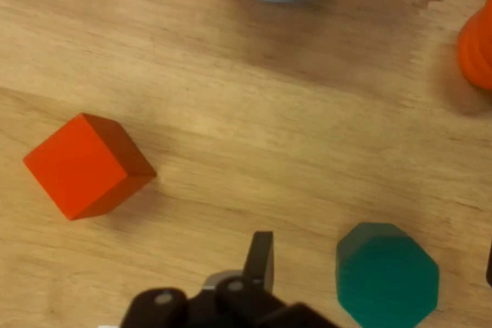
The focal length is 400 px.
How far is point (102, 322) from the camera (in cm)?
19.7
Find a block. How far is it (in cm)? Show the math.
Position in the image: (89, 166)
Opposite edges: (50, 197), (128, 136)
Apparent size = √((128 − 50)² + (197 − 136)²) = 99 px
Physical size ≈ 4.1 cm
Depth = focal length × physical size ÷ apparent size = 400 × 4.1 ÷ 99 = 16.6 cm
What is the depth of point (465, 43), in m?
0.168
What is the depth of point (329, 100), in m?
0.184
